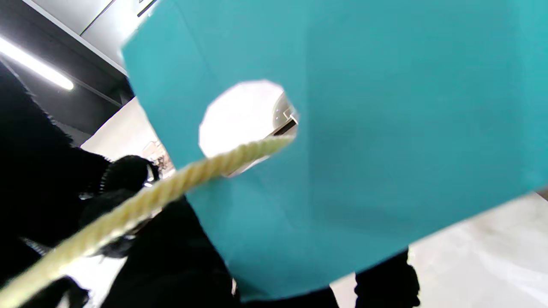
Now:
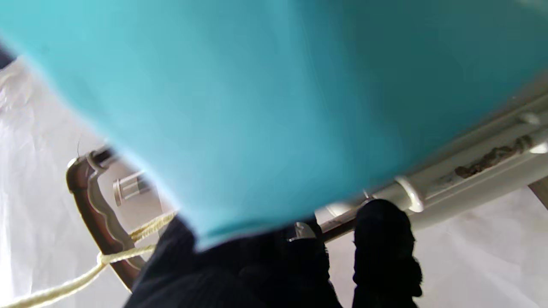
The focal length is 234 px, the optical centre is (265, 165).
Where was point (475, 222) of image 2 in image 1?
[496, 235]
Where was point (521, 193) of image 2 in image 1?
[534, 201]
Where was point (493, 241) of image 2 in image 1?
[519, 250]
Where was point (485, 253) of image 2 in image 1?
[514, 263]
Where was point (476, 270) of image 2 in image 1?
[510, 282]
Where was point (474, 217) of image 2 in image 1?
[495, 230]
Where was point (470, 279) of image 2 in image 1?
[506, 292]
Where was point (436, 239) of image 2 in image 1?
[463, 256]
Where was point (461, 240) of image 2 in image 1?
[488, 253]
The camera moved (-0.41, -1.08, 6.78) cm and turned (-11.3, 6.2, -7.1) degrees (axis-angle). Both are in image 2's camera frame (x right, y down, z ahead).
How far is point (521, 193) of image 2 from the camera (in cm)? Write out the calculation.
In image 1: (534, 201)
Lens distortion: too large to triangulate
Depth ≈ 32.5 cm
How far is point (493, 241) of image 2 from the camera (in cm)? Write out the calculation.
In image 1: (519, 250)
Lens distortion: too large to triangulate
Depth ≈ 32.2 cm
